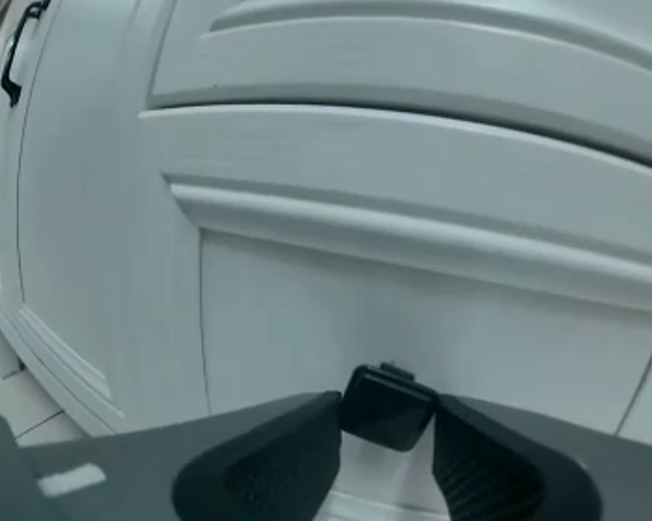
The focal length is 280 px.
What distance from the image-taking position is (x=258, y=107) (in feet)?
0.35

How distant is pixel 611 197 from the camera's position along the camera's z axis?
5.7 cm

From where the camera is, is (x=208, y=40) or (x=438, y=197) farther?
(x=208, y=40)

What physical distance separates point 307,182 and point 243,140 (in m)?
0.03

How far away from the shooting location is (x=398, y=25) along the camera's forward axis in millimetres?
77

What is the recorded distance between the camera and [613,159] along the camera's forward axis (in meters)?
0.06

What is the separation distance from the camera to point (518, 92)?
65 mm

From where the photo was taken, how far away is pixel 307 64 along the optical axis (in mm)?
97

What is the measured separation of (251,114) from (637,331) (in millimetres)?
177

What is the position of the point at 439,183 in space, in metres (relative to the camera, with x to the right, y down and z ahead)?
(0.035, -0.024, 0.081)

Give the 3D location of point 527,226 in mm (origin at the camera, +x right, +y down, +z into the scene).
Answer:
(61, -10, 72)

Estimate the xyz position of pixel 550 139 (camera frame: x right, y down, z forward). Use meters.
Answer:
(0.066, -0.038, 0.064)

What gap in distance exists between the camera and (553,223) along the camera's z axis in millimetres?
67

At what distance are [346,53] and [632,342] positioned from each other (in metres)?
0.16

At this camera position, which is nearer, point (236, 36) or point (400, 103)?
point (400, 103)

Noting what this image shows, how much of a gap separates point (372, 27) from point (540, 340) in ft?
0.42

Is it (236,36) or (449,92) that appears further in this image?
(236,36)

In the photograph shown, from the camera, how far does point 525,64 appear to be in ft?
0.21

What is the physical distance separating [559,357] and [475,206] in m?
0.07

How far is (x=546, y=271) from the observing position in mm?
75

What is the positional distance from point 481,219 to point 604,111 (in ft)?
0.18
